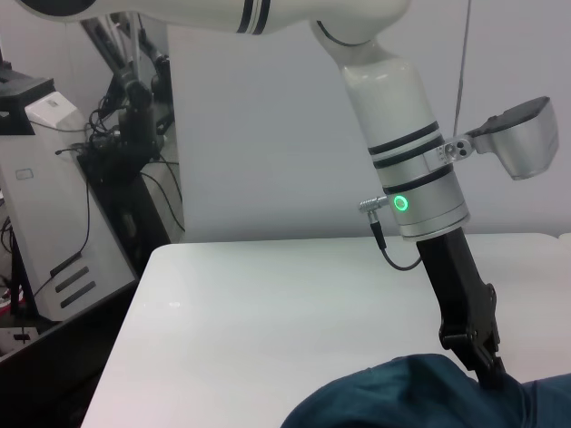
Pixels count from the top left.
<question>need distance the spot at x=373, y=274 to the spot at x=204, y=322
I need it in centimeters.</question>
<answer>The 3D distance between the spot at x=373, y=274 and the spot at x=204, y=322 comes to 22.6 centimeters.</answer>
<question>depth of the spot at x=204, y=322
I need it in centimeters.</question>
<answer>The camera is separated from the spot at x=204, y=322 by 61.5 centimeters.</answer>
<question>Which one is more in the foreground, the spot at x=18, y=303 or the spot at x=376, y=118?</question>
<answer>The nearer to the camera, of the spot at x=18, y=303 and the spot at x=376, y=118, is the spot at x=376, y=118.</answer>
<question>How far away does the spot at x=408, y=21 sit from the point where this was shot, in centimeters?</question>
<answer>The spot at x=408, y=21 lies at roughly 68.8 centimeters from the camera.</answer>
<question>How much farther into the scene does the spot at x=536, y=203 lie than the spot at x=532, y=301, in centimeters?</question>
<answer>Depth-wise, the spot at x=536, y=203 exceeds the spot at x=532, y=301 by 16.1 centimeters.</answer>
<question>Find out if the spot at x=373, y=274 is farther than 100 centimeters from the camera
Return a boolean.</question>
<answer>false</answer>
